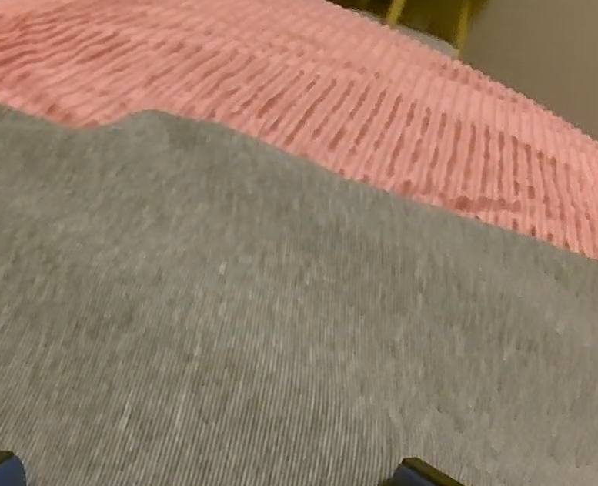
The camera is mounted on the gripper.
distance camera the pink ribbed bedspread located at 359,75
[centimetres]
I'd say 45 centimetres.
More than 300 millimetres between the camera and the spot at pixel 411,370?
no
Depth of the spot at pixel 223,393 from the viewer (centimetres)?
Maybe 16 centimetres.
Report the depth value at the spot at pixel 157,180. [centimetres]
The spot at pixel 157,180 sits about 23 centimetres away.
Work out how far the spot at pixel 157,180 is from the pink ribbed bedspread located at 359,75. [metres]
0.27 metres or so.
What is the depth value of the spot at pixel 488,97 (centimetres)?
Looks like 53 centimetres.
